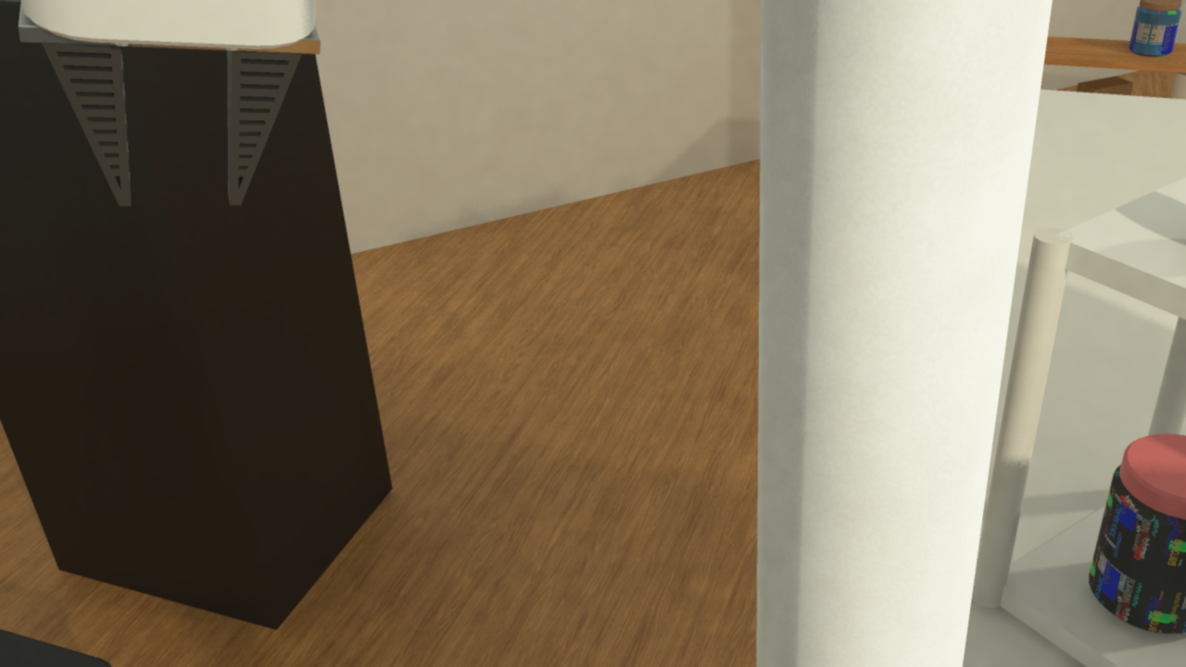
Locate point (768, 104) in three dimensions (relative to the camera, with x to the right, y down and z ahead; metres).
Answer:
(0.031, -0.040, 0.197)

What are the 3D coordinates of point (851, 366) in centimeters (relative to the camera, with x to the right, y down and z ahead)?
(4.7, 0.6, 20.3)

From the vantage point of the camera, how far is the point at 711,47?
3440mm

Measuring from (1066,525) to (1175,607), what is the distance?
0.449 ft

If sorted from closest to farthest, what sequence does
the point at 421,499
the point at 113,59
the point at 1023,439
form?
the point at 113,59 < the point at 1023,439 < the point at 421,499

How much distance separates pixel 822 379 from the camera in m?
0.207

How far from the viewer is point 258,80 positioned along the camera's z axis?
0.396 metres

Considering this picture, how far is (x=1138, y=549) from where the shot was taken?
660 mm

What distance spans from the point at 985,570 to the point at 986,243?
1.914ft

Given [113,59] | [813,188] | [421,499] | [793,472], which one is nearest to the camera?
[813,188]

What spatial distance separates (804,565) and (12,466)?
257.2cm

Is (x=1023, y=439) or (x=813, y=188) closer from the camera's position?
(x=813, y=188)

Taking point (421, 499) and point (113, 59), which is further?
point (421, 499)

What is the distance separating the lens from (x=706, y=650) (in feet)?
6.205

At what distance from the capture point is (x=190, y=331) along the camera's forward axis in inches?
65.38

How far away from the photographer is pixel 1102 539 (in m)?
0.692

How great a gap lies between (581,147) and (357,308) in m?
1.493

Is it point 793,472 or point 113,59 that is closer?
point 793,472

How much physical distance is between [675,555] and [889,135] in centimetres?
197.1

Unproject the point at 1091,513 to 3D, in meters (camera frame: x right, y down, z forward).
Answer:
(0.361, 0.130, 0.809)

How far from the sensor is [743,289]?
2957 mm

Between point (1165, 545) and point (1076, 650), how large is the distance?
0.297 ft

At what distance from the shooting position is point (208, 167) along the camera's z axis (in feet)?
5.342
